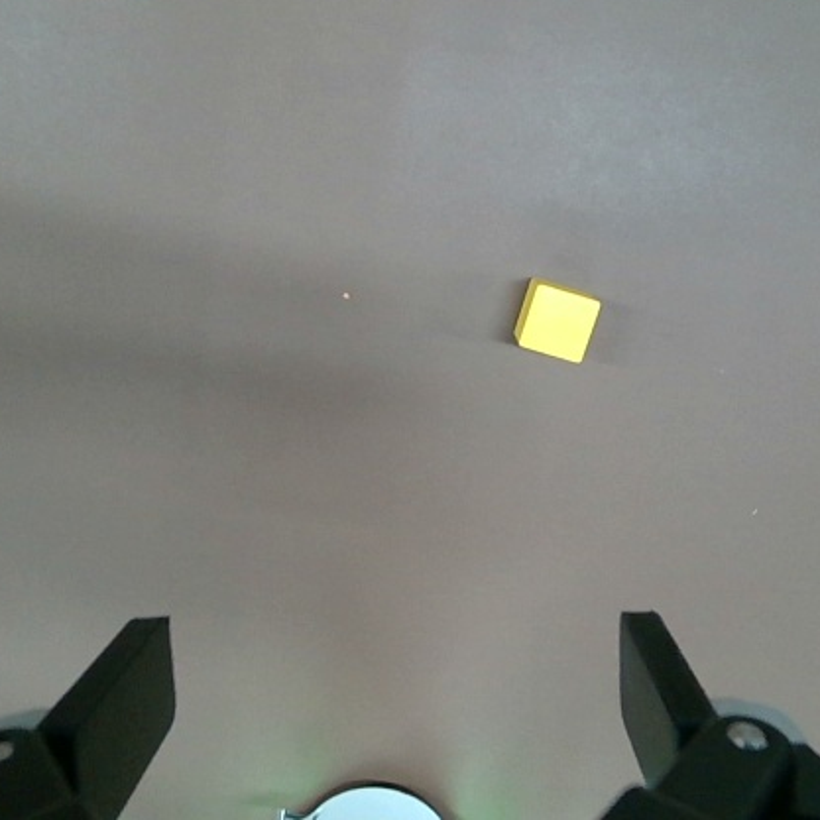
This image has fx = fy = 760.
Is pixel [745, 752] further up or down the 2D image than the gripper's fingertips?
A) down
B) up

A) down

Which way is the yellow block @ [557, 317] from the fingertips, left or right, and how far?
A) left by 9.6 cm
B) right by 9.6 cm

B) right by 9.6 cm

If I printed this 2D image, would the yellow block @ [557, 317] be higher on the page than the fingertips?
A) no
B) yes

B) yes

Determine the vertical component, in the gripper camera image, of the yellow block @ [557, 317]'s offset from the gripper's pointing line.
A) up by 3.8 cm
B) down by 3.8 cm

A) up by 3.8 cm

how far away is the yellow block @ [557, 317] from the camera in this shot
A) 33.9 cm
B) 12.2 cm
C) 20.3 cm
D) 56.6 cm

D) 56.6 cm

